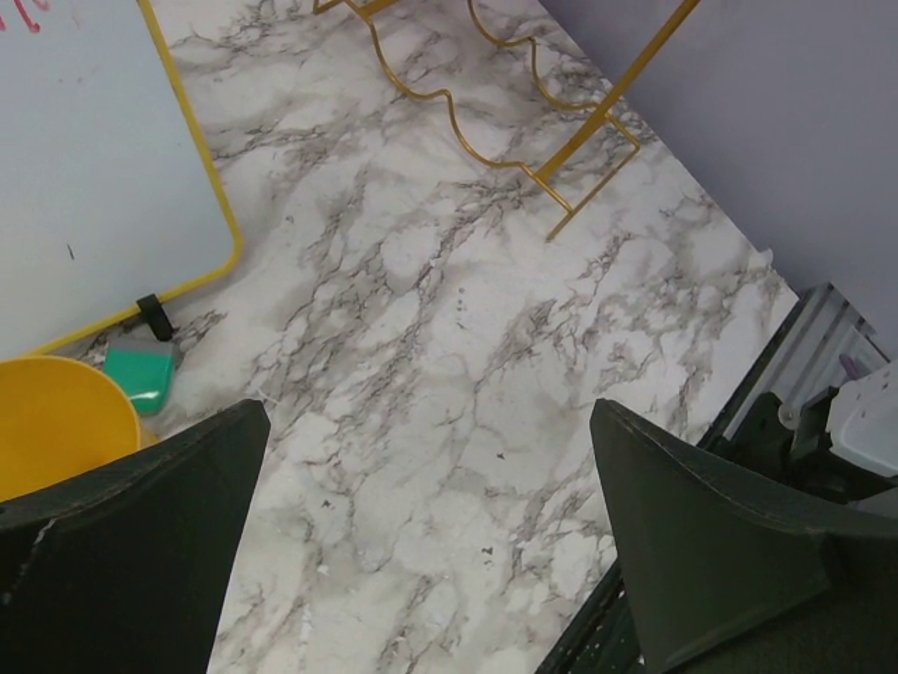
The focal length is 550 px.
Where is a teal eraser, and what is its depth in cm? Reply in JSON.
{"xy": [142, 365], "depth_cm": 38.4}
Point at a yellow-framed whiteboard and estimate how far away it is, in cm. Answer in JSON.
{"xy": [117, 216], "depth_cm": 35.3}
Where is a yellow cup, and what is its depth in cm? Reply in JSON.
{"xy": [70, 421], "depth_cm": 29.3}
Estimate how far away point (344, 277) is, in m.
0.48
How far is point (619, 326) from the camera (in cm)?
57.4
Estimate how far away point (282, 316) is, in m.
0.45
